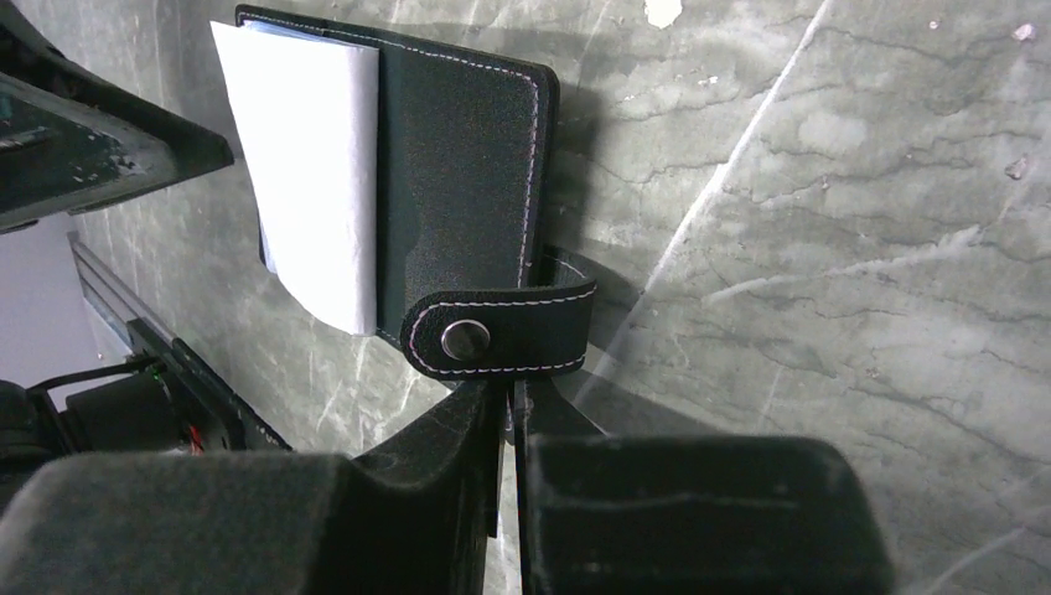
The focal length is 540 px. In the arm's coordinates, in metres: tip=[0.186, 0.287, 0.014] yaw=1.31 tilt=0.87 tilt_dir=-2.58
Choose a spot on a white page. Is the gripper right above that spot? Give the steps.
White page: at (300, 81)
Going straight down, the gripper lands at: (529, 355)
Error right in the picture ≈ -0.066 m
Error up in the picture ≈ 0.074 m
Picture right, in the arm's axes = (cos(yaw), sin(yaw)) = (cos(1.31), sin(1.31)) = (0.258, 0.966)
Picture up, in the arm's axes = (-sin(yaw), cos(yaw)) = (-0.966, 0.258)
Move = error right · picture right + error up · picture up = -0.066 · (0.258, 0.966) + 0.074 · (-0.966, 0.258) = (-0.089, -0.045) m
Target = tip + move = (0.186, 0.287) + (-0.089, -0.045) = (0.097, 0.242) m
Distance to move = √((-0.089)² + (-0.045)²) = 0.100 m
Lined up (within 0.02 m)? 0.100 ≥ 0.02, so no
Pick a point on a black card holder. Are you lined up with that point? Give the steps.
Black card holder: at (483, 304)
Going straight down, the gripper lands at: (529, 355)
Error right in the picture ≈ 0.019 m (as if seen from straight overhead; perspective puts the point's pixel left of the landing spot)
Error up in the picture ≈ 0.029 m
Picture right, in the arm's axes = (cos(yaw), sin(yaw)) = (cos(1.31), sin(1.31)) = (0.258, 0.966)
Picture up, in the arm's axes = (-sin(yaw), cos(yaw)) = (-0.966, 0.258)
Move = error right · picture right + error up · picture up = 0.019 · (0.258, 0.966) + 0.029 · (-0.966, 0.258) = (-0.023, 0.026) m
Target = tip + move = (0.186, 0.287) + (-0.023, 0.026) = (0.163, 0.313) m
Distance to move = √((-0.023)² + 0.026²) = 0.035 m
Lined up (within 0.02 m)? 0.035 ≥ 0.02, so no
